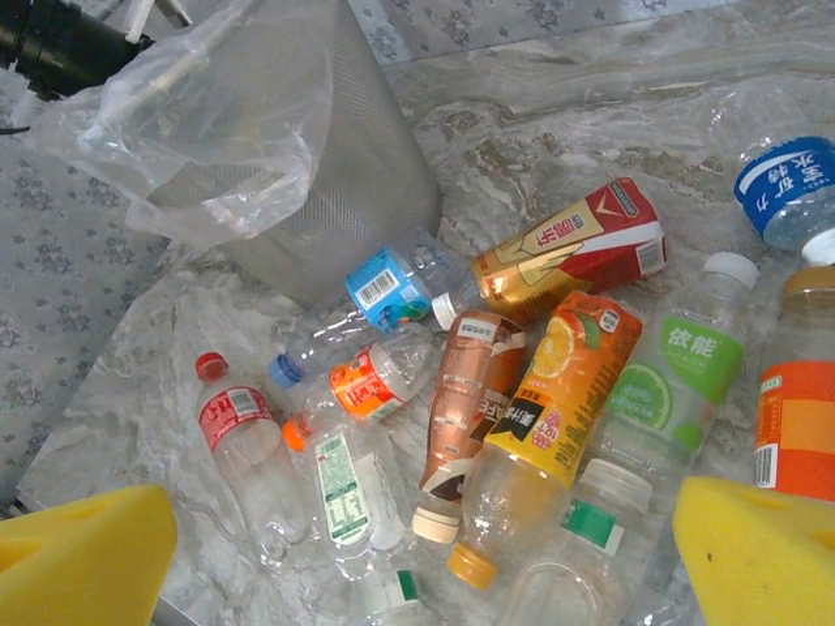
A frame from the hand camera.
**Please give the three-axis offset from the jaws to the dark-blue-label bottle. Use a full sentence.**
Expressed in the hand's own frame, the displacement to the dark-blue-label bottle is 23.8 cm to the right, 1.0 cm up and 25.8 cm forward.

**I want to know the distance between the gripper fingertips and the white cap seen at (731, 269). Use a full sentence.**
Measured at the fingertips, my distance to the white cap seen at (731, 269) is 32.1 cm.

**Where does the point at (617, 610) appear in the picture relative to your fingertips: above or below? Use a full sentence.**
The point at (617, 610) appears below the fingertips in the picture.

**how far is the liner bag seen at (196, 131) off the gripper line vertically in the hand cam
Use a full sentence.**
The up/down move of the end effector in its own frame that lines it up with the liner bag is 4.2 cm up.

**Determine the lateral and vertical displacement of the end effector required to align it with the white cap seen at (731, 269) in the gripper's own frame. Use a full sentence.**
In the gripper frame, pointing the fingers straight at the white cap seen at (731, 269) calls for a shift of 20.5 cm to the right and 4.3 cm down.

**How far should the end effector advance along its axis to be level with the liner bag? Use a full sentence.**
Only counting the approach direction, the liner bag is forward of the fingertip plane by 24.8 cm.

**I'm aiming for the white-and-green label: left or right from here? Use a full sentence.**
Relative to my fingers, the white-and-green label is on my left.

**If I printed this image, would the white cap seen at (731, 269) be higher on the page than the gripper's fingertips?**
Yes.

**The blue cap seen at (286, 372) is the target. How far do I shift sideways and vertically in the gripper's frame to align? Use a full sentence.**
Aligning the claw with the blue cap seen at (286, 372) in the end effector's frame takes 12.3 cm to the left and 17.8 cm down.

